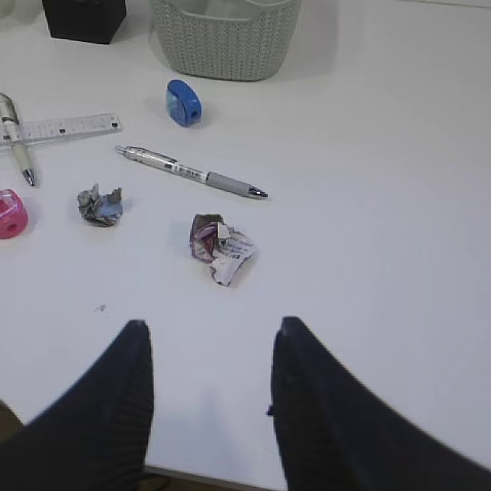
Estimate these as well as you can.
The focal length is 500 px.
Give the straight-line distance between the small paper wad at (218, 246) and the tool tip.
Close to 27.1 cm.
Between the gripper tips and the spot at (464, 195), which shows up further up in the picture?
The spot at (464, 195) is further up in the picture.
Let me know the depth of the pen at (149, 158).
I'd estimate 46.0 cm.
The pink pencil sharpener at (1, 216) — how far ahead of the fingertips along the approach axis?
Approx. 27.6 cm.
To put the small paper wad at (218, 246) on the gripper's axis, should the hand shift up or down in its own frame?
To aim directly at the small paper wad at (218, 246), the end effector must shift, in its own frame, down.
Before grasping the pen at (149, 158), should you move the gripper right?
nope
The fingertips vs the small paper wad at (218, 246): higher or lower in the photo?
The fingertips are lower in the photo.
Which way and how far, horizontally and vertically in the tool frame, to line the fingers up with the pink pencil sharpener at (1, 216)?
It's 16.1 cm to the left and 8.6 cm down in the gripper's frame.
